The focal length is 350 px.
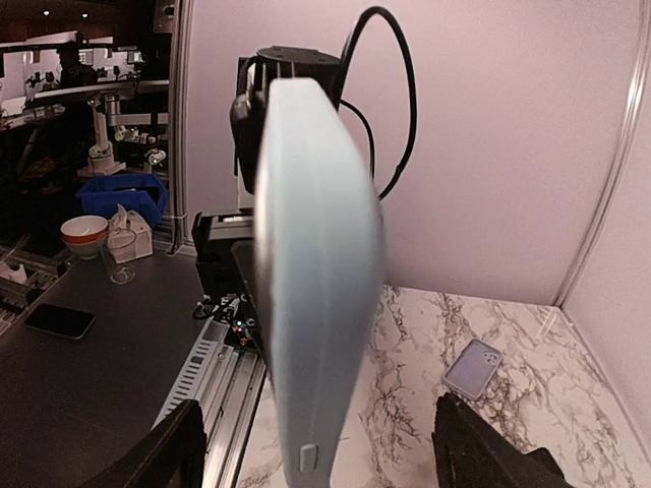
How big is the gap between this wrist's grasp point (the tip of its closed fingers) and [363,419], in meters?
0.426

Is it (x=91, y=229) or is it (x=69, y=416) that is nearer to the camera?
(x=69, y=416)

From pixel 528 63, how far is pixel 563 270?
54.9 cm

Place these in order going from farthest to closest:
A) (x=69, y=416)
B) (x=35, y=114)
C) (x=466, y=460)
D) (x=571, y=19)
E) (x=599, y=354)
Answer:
1. (x=35, y=114)
2. (x=599, y=354)
3. (x=571, y=19)
4. (x=69, y=416)
5. (x=466, y=460)

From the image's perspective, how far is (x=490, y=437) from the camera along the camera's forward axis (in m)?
0.067

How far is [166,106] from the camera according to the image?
2.625 feet

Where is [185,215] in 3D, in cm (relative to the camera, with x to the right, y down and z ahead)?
(-31.6, -6.4, 80.4)

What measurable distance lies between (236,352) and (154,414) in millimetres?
177

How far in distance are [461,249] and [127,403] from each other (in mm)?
753

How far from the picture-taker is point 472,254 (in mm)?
797

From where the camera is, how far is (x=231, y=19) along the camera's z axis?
61.3cm

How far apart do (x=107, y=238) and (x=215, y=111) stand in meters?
0.373

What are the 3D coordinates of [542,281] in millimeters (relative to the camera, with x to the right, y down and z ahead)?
(610, 107, 812)

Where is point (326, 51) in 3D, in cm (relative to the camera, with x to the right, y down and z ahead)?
(1.8, -38.0, 63.3)

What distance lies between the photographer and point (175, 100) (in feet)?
2.207

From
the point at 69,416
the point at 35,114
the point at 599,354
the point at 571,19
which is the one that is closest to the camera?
the point at 69,416

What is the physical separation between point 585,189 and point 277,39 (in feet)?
2.646

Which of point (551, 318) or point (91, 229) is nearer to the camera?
point (91, 229)

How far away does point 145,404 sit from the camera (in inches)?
16.72

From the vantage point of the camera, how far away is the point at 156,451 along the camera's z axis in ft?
0.207

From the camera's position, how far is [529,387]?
1.730 feet

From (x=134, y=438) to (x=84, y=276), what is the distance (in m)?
0.425

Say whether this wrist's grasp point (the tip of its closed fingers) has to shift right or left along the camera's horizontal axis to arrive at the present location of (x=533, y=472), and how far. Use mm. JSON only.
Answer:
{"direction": "right", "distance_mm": 43}

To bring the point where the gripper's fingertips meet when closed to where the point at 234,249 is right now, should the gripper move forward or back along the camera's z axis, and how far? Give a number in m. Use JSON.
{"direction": "forward", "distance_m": 0.073}

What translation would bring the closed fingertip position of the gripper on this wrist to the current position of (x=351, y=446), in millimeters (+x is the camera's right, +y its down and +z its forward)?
(45, 226, 325)

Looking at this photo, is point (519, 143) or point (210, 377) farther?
point (519, 143)

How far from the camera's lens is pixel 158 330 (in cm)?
56.0
